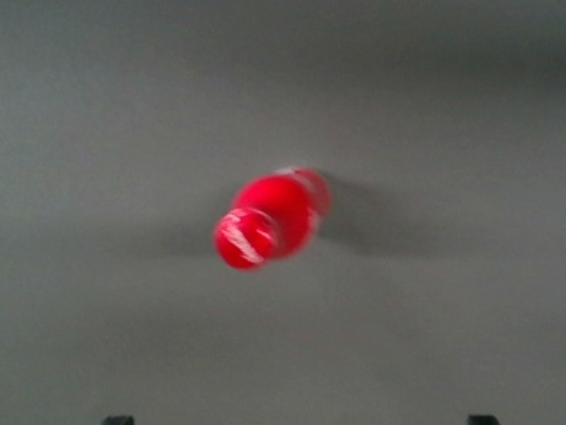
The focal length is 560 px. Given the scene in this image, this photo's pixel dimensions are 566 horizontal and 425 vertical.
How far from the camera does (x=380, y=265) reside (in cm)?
44.3

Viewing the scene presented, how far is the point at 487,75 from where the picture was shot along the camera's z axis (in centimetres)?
41.4

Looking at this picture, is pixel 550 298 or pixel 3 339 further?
pixel 3 339

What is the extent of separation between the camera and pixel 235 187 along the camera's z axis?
1.486ft

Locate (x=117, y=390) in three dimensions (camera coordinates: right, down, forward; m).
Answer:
(-0.141, 0.153, 0.489)

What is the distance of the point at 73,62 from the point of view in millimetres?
461

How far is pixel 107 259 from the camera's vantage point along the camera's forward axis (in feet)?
1.570

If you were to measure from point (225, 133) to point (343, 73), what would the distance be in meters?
0.103

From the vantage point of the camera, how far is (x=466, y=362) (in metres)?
0.442

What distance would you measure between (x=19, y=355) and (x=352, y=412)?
0.961 ft

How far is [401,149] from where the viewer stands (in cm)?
42.9

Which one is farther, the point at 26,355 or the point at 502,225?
the point at 26,355

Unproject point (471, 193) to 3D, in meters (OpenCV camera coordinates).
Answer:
(0.146, -0.015, 0.425)

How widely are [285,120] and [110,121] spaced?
141mm

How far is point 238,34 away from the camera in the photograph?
1.437 feet

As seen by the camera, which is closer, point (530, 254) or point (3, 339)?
point (530, 254)

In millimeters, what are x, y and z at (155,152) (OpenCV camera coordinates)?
(-101, -47, 460)

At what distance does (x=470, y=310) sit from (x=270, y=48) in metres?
0.257

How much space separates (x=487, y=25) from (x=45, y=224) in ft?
1.268

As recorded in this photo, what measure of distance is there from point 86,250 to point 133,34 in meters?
0.179

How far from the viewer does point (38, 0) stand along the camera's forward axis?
45.7 centimetres
